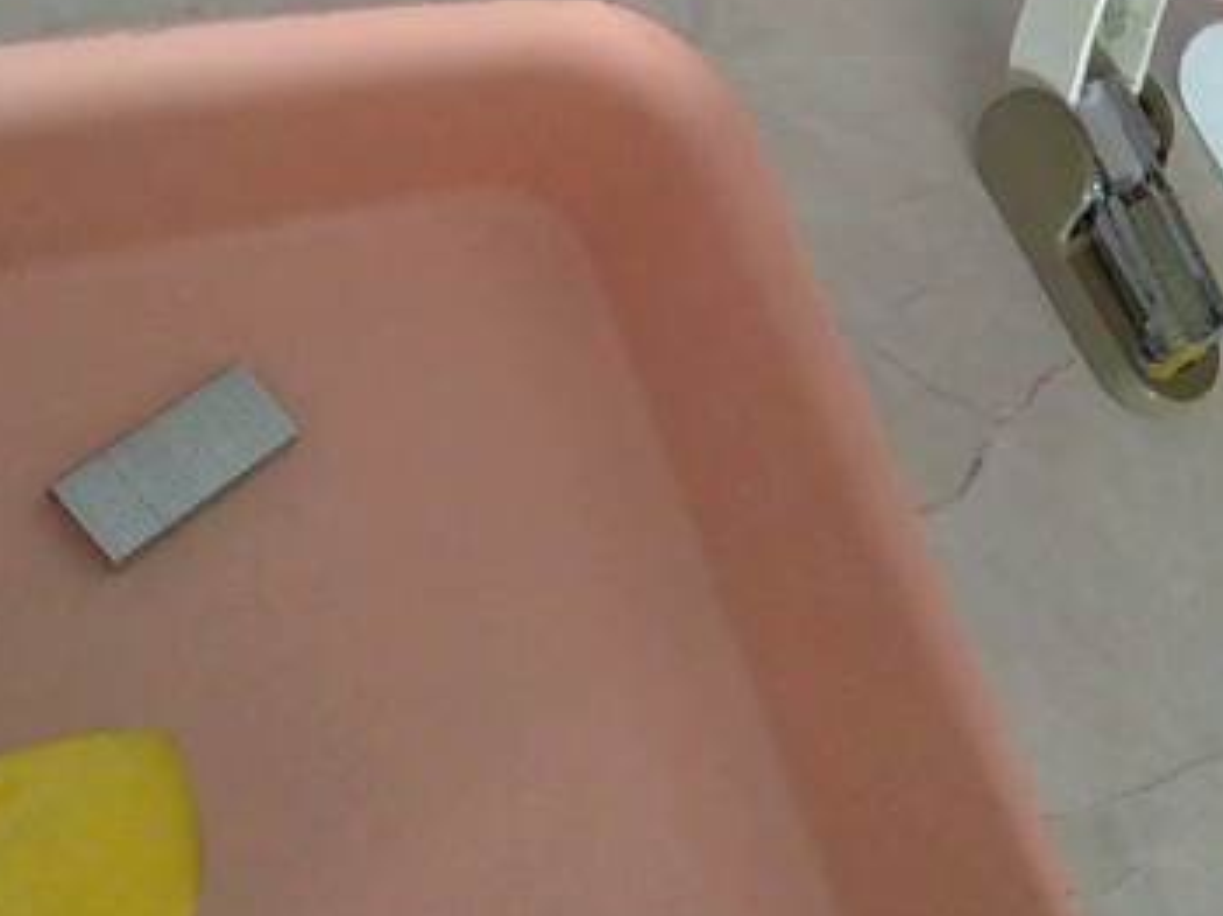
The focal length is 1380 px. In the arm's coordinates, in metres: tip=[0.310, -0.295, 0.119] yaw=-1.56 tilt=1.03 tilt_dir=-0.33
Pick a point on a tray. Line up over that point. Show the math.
Tray: at (746, 316)
Where the gripper would land: (422, 894)
Gap right in the picture ≈ 0.026 m
Gap up in the picture ≈ 0.070 m
Picture right, in the arm's axes = (cos(yaw), sin(yaw)) = (cos(-1.56), sin(-1.56)) = (0.011, -1.000)
Picture up, in the arm's axes = (-sin(yaw), cos(yaw)) = (1.000, 0.011)
Move = gap right × picture right + gap up × picture up = 0.026 × (0.011, -1.000) + 0.070 × (1.000, 0.011) = (0.070, -0.025) m
Goal = tip + move = (0.310, -0.295) + (0.070, -0.025) = (0.380, -0.320) m
Distance to move = √(0.070² + (-0.025)²) = 0.074 m
Already lined up (within 0.02 m)? 0.074 ≥ 0.02, so no
